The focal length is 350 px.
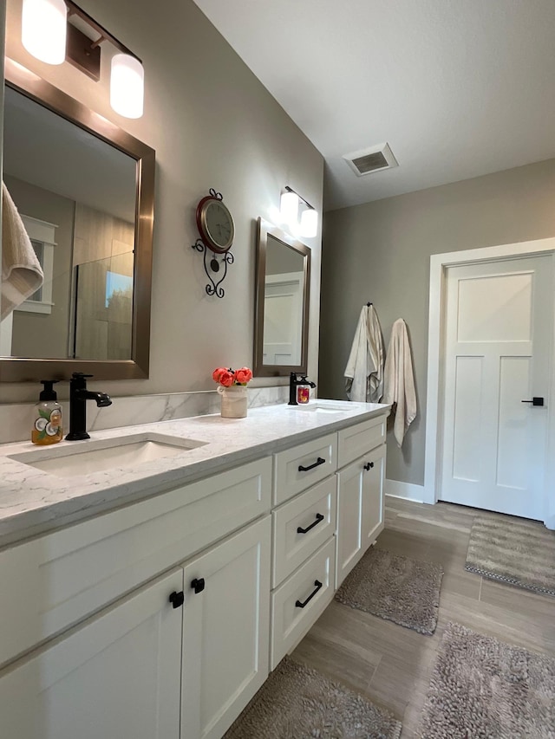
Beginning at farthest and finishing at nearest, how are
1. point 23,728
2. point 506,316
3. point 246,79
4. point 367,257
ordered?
point 367,257
point 506,316
point 246,79
point 23,728

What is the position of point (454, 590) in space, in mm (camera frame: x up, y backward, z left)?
(-1124, -1783, -902)

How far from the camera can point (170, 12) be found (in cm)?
142

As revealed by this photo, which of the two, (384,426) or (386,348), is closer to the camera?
(384,426)

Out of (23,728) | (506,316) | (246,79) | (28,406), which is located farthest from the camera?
(506,316)

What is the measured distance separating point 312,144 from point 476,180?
140 centimetres

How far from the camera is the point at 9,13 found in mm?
999

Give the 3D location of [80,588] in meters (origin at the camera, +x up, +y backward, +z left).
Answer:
(-0.38, -0.61, 0.34)

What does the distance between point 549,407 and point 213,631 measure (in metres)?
2.76

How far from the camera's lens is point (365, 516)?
187 cm

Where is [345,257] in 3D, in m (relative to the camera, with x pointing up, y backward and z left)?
(1.07, -3.37, -0.65)

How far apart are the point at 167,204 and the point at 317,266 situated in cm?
134

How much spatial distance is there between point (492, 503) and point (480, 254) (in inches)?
78.0

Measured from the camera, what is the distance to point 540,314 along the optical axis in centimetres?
261

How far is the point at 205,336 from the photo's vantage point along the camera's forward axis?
5.34 ft

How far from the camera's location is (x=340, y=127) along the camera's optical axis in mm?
2277

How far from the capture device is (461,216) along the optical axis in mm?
2861

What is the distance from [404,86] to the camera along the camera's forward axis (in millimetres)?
1938

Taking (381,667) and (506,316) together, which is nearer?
(381,667)

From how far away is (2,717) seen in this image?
0.51 m

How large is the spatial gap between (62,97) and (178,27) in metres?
0.75

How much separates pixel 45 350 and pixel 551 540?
3.10m

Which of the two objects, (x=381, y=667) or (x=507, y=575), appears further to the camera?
(x=507, y=575)
